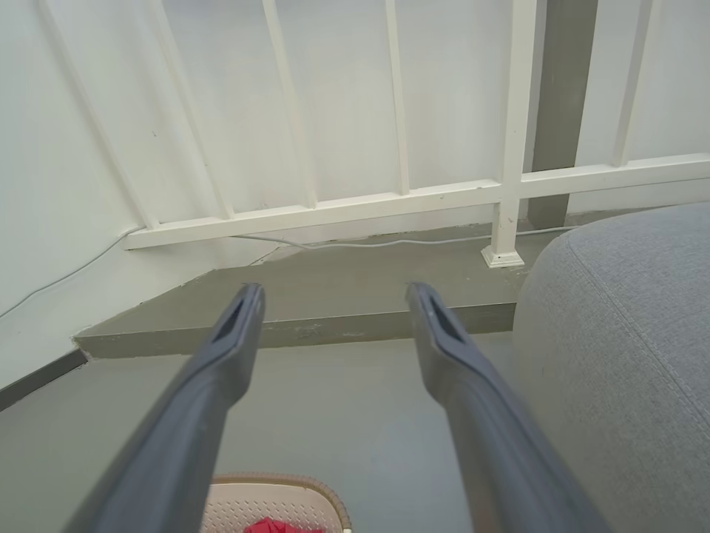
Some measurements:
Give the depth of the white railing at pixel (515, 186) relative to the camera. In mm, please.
About 725 mm.
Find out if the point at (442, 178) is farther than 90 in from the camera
No.
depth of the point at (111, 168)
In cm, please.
About 74.8 cm.
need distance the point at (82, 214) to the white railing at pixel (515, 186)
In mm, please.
About 910 mm.
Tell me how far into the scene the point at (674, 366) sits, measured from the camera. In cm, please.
About 26.4 cm.
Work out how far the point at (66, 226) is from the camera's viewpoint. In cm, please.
About 72.3 cm.
